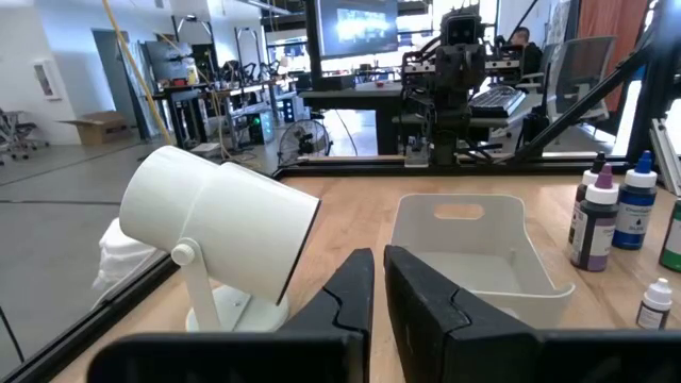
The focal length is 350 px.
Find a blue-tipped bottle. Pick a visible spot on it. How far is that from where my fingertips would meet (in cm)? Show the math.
Where the fingertips would meet: pixel (375, 255), depth ≈ 11.0 cm
Blue-tipped bottle: pixel (636, 189), depth ≈ 39.7 cm
Forward = object depth - fingertip depth = 39.7 - 11.0 = 28.7 cm
Right of the fingertips ≈ 33.2 cm
Down from the fingertips ≈ -2.5 cm
Total distance = sqrt(forward^2 + right^2 + down^2) = sqrt(28.7^2 + 33.2^2 + (-2.5)^2) = 44.0 cm
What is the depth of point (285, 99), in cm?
458.3
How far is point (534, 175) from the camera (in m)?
0.701
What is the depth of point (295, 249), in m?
0.283
